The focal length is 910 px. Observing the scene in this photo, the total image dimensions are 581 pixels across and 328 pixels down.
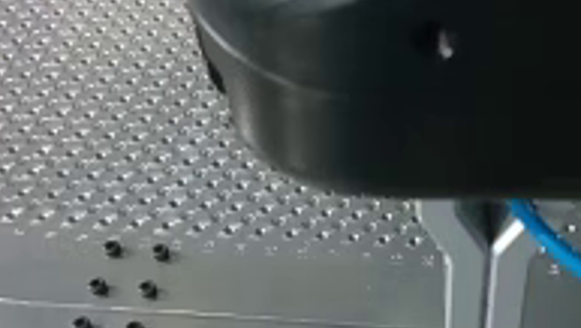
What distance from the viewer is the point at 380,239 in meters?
0.583

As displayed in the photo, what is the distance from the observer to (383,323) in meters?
0.533

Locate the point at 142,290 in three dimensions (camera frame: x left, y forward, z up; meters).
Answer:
(0.089, 0.566, -0.077)

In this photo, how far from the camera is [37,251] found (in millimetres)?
598

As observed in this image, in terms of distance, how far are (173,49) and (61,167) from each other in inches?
5.63

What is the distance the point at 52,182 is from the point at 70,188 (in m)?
0.015

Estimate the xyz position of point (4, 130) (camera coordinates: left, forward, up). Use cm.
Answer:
(19.8, 68.6, 2.1)

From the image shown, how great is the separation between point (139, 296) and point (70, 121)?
0.177 meters

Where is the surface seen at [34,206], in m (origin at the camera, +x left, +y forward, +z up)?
(0.165, 0.628, -0.029)

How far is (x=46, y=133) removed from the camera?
0.679 metres

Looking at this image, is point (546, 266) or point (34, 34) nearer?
point (546, 266)

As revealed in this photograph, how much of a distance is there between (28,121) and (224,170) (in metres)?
0.151

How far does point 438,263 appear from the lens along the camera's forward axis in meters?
0.564

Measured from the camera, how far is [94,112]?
694 millimetres

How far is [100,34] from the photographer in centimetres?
76.2

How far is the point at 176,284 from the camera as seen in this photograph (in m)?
0.569

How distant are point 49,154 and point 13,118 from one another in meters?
0.051

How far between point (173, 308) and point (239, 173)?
0.120 metres

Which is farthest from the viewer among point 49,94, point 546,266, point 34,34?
point 34,34

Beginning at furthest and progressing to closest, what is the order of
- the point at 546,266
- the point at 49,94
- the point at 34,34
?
the point at 34,34
the point at 49,94
the point at 546,266

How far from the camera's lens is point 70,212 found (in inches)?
24.49

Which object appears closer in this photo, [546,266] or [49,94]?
[546,266]
